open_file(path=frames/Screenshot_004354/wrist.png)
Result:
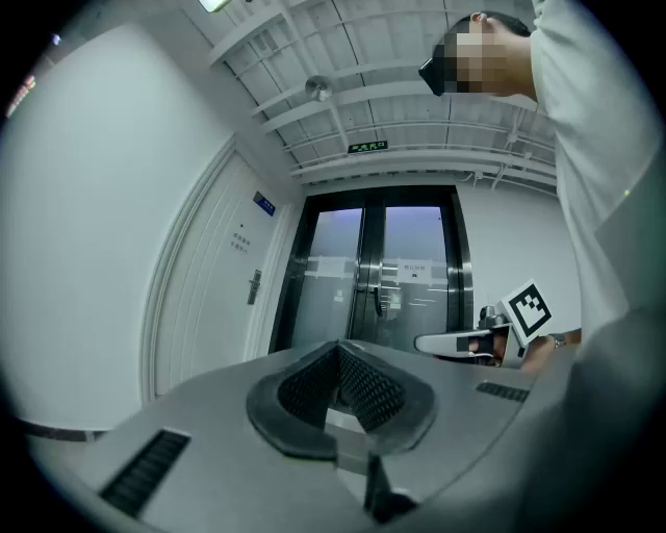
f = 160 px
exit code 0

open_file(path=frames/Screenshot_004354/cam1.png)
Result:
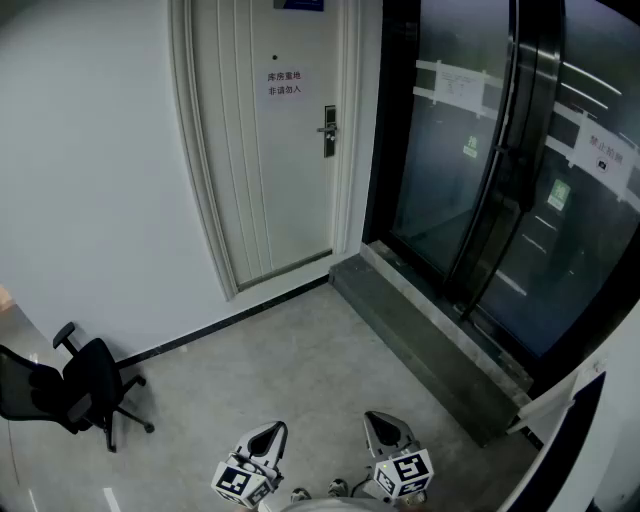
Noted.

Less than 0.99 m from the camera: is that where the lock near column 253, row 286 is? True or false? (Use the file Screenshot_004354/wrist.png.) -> False.
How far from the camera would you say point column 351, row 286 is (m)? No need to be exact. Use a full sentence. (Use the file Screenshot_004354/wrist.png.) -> Relative to the camera, point column 351, row 286 sits at a depth of 1.6 m.
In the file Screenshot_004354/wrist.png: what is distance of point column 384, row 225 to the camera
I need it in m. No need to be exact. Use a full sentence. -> Looking through the camera, point column 384, row 225 is about 1.6 m away.
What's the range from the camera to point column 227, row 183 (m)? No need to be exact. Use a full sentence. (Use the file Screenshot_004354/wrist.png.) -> The range from the camera to point column 227, row 183 is 1.1 m.
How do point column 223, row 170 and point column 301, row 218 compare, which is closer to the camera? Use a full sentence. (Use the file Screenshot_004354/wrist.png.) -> When point column 223, row 170 and point column 301, row 218 are compared by distance to the camera, the closer is point column 223, row 170.
